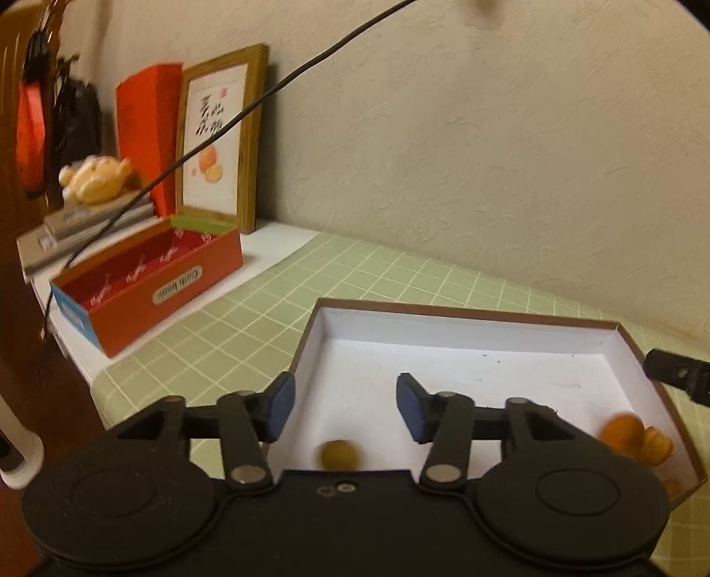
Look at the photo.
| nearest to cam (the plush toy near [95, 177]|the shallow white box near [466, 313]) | The shallow white box |
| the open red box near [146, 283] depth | 31 centimetres |
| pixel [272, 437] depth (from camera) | 10 centimetres |
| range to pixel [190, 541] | 4 centimetres |
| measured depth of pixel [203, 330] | 33 centimetres |
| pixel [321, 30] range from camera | 40 centimetres |
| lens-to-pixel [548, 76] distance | 29 centimetres |
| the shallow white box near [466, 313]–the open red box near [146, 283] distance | 33 centimetres |
